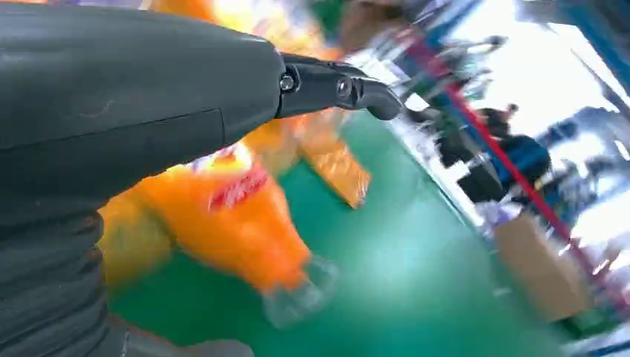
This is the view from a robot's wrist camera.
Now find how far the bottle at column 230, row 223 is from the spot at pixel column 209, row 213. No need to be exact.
15mm.
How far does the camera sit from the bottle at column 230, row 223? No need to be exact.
215mm.
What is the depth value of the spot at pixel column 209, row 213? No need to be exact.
212mm.
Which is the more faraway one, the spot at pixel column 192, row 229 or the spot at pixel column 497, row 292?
The spot at pixel column 497, row 292.
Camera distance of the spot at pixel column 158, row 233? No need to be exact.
240mm.
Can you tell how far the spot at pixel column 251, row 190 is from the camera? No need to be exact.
228mm.
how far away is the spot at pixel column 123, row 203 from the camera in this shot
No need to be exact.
238mm.
